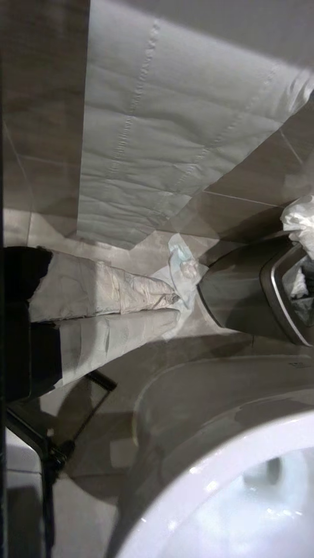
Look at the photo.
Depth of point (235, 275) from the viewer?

approx. 58.8 centimetres

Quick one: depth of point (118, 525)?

approx. 29.4 centimetres

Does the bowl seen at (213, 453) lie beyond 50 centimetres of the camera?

nope

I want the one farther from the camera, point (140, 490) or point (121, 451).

point (121, 451)

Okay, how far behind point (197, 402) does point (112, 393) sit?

approx. 20.0 centimetres

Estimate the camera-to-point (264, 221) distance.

approx. 59.6 centimetres

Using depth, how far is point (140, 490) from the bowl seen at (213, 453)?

approx. 9.0 centimetres

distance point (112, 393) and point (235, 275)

approx. 38.6 centimetres

